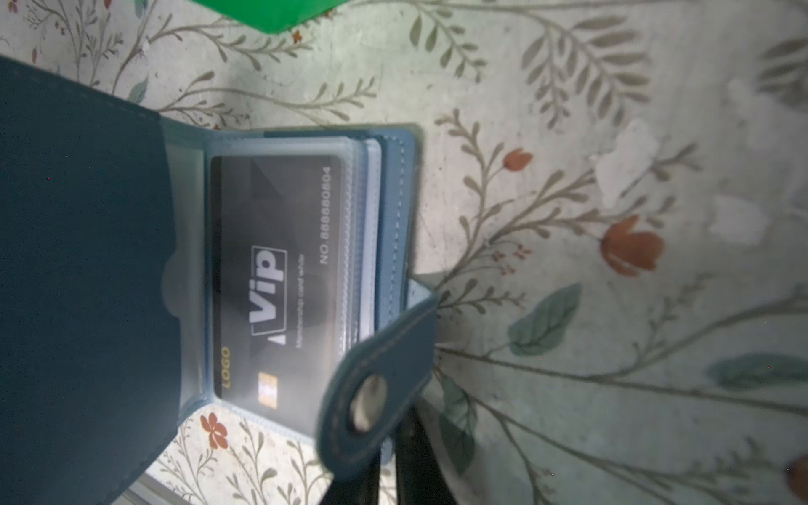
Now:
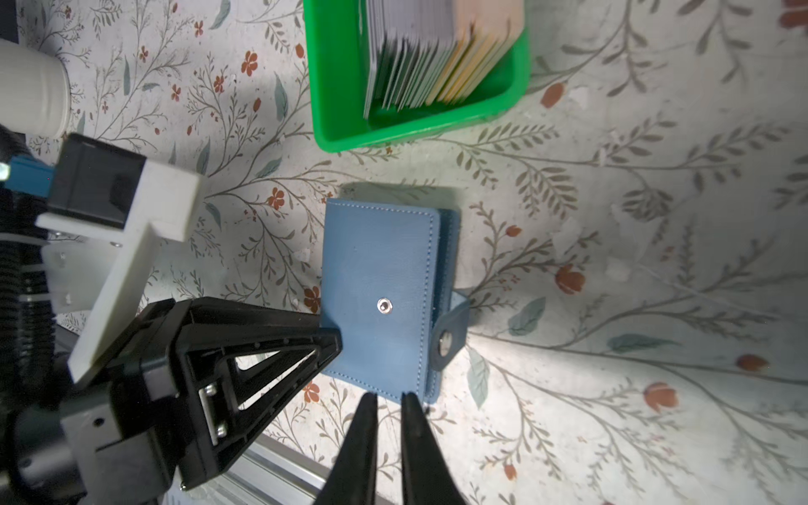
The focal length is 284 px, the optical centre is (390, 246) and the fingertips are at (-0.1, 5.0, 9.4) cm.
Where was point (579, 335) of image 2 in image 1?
[648, 355]
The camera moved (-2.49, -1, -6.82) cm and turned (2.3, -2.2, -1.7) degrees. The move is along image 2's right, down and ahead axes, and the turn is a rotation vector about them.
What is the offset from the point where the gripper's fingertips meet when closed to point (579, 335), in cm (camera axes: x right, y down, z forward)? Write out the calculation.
Same point in image 1: (648, 355)
Lens distortion: small
Without the rotation = (648, 355) rotated by (-2.3, 2.2, 1.7) degrees = (670, 381)
Disparity in x = 670 - 579 = 91 px
Pixels from centre = 670 - 390 = 280 px
Depth = (focal length * move right - pixels from centre * move ahead) / disparity = (284 * (-2.49) - 280 * (-6.82)) / 91 = (-707.16 - (-1909.6)) / 91 = 1202.44 / 91 = 13.2 cm
Right of the camera ≈ 8.8 cm
Down from the camera ≈ 3.9 cm
From the fingertips = (right, down, depth) - fingertips = (8.8, 3.9, 13.2) - (-0.1, 5.0, 9.4) = (8.9, -1.1, 3.8) cm
Between the fingers? no
